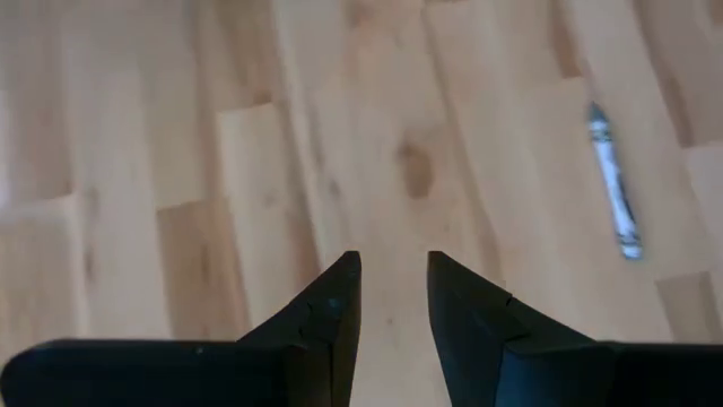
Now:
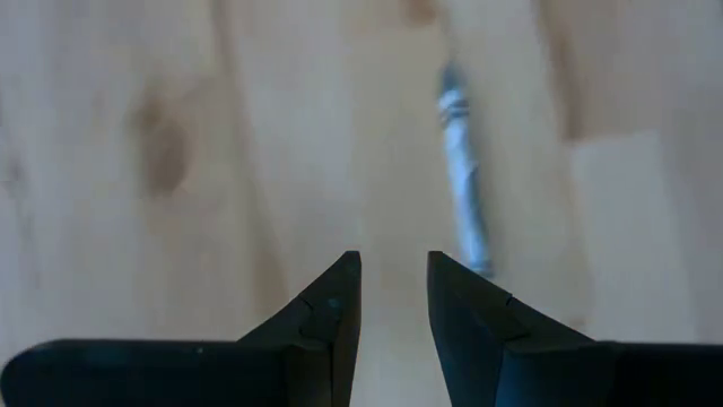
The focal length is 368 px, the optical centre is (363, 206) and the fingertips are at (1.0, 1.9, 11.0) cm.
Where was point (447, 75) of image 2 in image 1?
[591, 110]
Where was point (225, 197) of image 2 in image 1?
[456, 202]
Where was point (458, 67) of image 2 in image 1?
[598, 104]
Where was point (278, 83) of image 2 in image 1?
[483, 125]
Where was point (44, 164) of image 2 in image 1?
[349, 183]
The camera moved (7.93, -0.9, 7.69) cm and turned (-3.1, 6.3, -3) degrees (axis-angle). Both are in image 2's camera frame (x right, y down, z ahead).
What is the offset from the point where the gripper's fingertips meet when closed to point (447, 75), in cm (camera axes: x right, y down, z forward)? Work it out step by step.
Same point in image 1: (591, 110)
Lens distortion: small
With the camera's turn undone = (591, 110) rotated by (3.1, -6.3, 3) degrees = (546, 105)
Parallax in x = 546 - 447 = 99 px
Pixels from centre = 546 - 363 = 183 px
Depth = (focal length * move right - pixels from centre * move ahead) / parallax = (368 * 7.93 - 183 * 7.69) / 99 = (2918.24 - 1407.27) / 99 = 1510.97 / 99 = 15.3 cm
Right of the camera = (x - centre x) * depth / focal length = (447 - 363) * 15.3 / 368 = 3.5 cm
Down from the camera = (y - centre y) * depth / focal length = (75 - 206) * 15.3 / 368 = -5.4 cm
Offset = (right, down, depth) - fingertips = (3.5, -5.4, 15.3) - (1.0, 1.9, 11.0) = (2.5, -7.3, 4.3) cm
Is that point where the fingertips would close? no
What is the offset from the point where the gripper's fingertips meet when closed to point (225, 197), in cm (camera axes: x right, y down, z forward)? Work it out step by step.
Same point in image 1: (456, 202)
Lens distortion: small
With the camera's turn undone = (456, 202) rotated by (3.1, -6.3, 3) degrees = (415, 186)
Parallax in x = 415 - 225 = 190 px
Pixels from centre = 415 - 363 = 52 px
Depth = (focal length * move right - pixels from centre * move ahead) / parallax = (368 * 7.93 - 52 * 7.69) / 190 = (2918.24 - 399.88) / 190 = 2518.36 / 190 = 13.3 cm
Right of the camera = (x - centre x) * depth / focal length = (225 - 363) * 13.3 / 368 = -5.0 cm
Down from the camera = (y - centre y) * depth / focal length = (197 - 206) * 13.3 / 368 = -0.3 cm
Offset = (right, down, depth) - fingertips = (-5.0, -0.3, 13.3) - (1.0, 1.9, 11.0) = (-6.0, -2.2, 2.3) cm
Is that point where the fingertips would close? no
